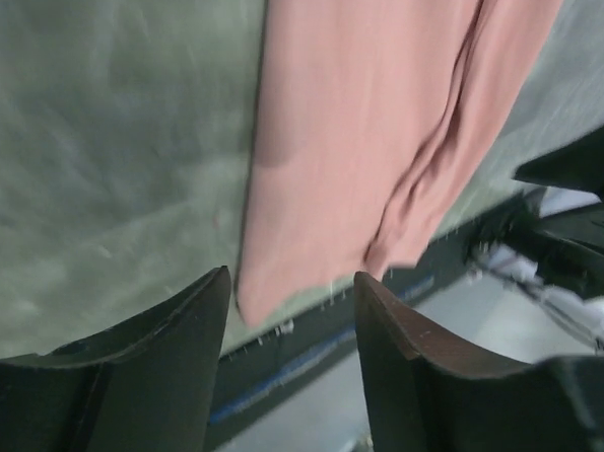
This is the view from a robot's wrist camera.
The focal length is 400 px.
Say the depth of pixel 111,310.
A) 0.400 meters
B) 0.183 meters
B)
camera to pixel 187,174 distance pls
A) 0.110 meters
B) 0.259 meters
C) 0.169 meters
C)
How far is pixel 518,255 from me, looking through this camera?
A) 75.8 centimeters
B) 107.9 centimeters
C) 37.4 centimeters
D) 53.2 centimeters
D)
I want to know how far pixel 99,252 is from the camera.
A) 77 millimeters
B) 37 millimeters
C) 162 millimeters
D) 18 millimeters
C)
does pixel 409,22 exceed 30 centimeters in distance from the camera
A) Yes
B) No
B)
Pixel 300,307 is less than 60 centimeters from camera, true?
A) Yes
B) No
A)
